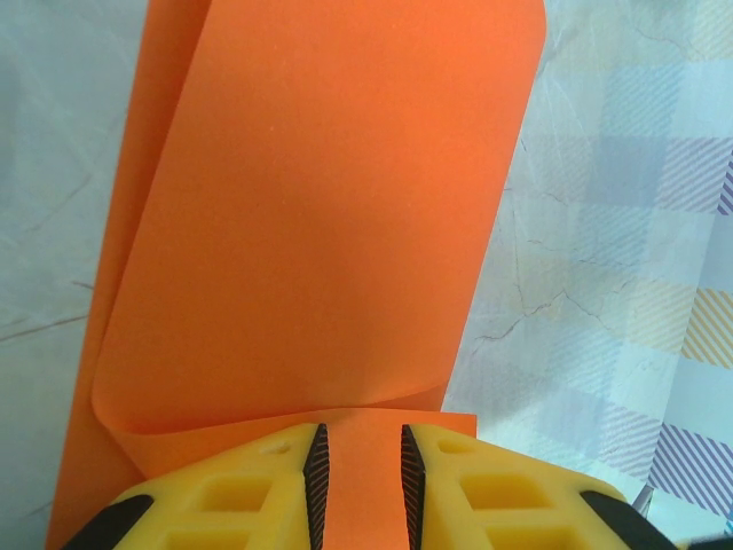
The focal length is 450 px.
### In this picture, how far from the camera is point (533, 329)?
Around 17.1 cm.

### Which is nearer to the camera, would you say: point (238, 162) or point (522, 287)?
Point (238, 162).

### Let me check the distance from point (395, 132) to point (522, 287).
Around 8.8 cm.

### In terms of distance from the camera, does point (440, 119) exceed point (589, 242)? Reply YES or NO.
NO.

